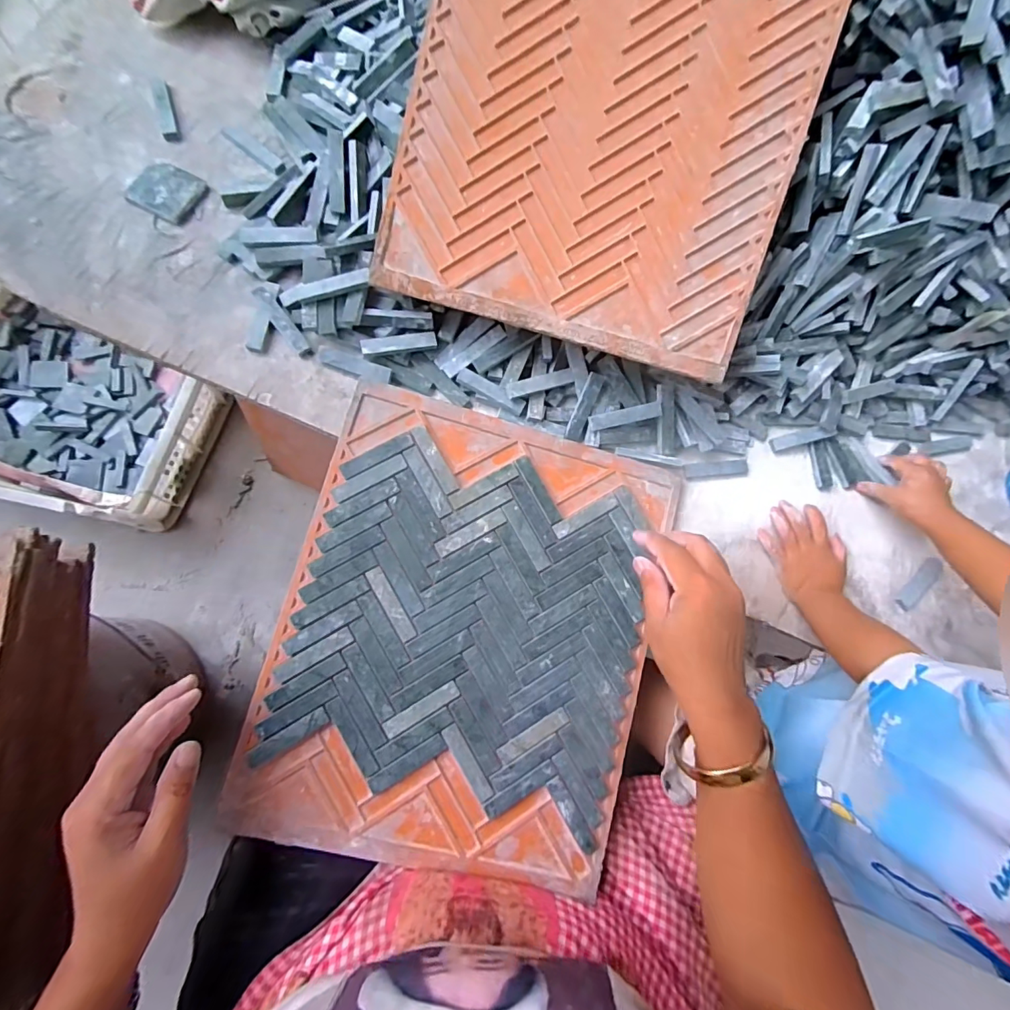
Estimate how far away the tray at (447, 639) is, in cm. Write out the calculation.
Endpoints: (490, 416), (395, 865)
Physical span ≈ 38.0 cm
Span in the image = √((490 - 395)² + (865 - 416)²) = 459 px
Focal length ≈ 470 px
Distance = focal length × physical span / span in the image = 470 × 38.0 / 459 = 38.9 cm
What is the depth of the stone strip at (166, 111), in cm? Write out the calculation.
Endpoints: (159, 80), (173, 142)
Physical span ≈ 5.6 cm
Span in the image = √((173 - 159)² + (142 - 80)²) = 64 px
Distance = focal length × physical span / span in the image = 470 × 5.6 / 64 = 41.1 cm
